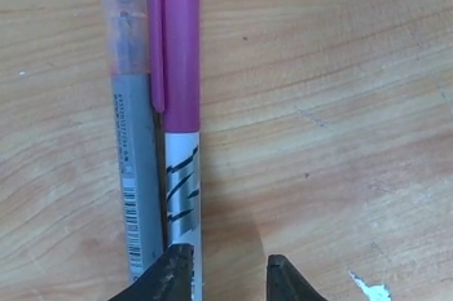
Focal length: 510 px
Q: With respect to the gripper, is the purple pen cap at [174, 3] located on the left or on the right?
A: left
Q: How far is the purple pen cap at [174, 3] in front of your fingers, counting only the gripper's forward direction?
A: 44mm
